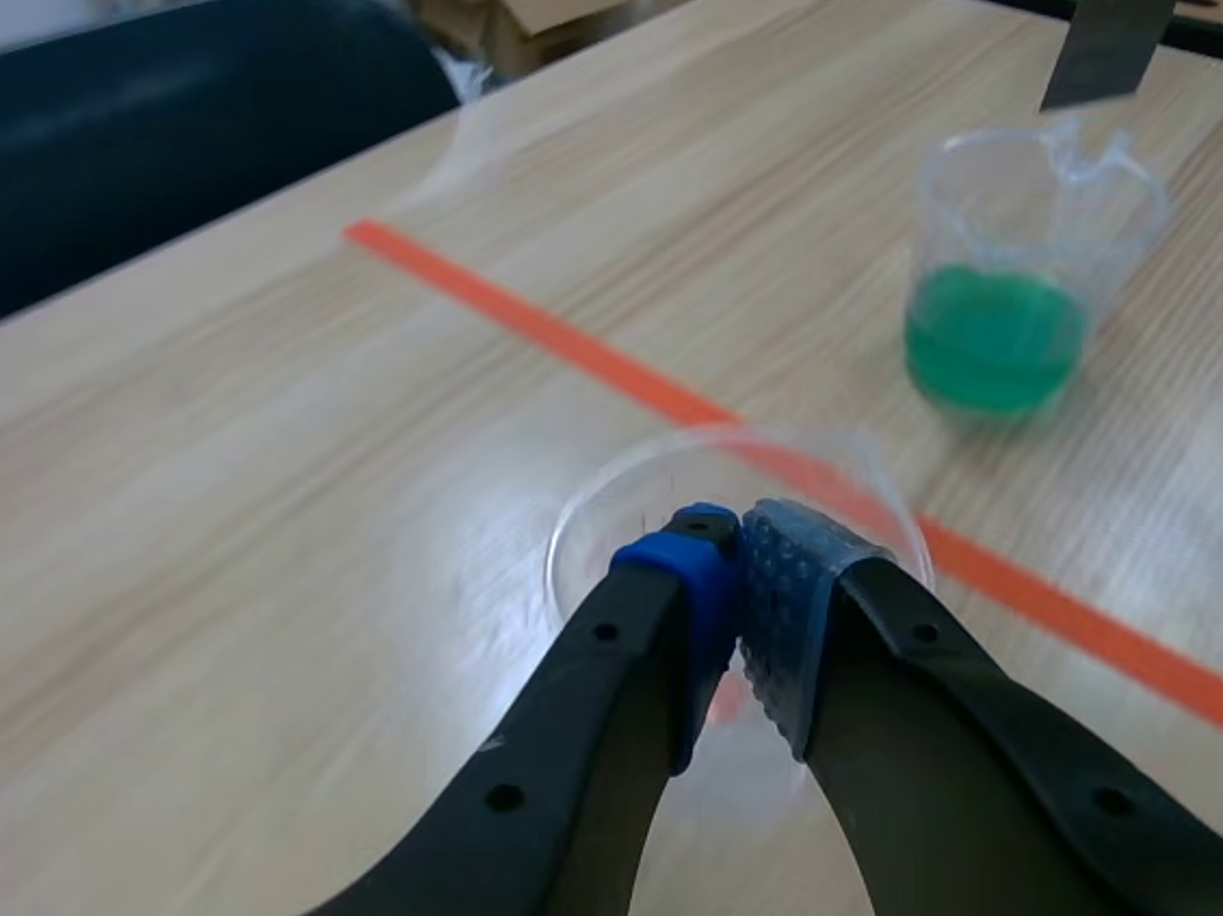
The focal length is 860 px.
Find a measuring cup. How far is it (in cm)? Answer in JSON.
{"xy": [1040, 230], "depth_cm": 37.7}
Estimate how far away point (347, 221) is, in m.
0.473
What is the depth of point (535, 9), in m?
2.217
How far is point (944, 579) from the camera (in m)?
0.312
